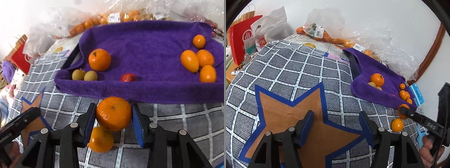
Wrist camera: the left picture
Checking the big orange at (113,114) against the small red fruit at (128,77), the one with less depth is the big orange.
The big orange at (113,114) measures 4.0 cm across.
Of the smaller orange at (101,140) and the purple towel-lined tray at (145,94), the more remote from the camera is the purple towel-lined tray.
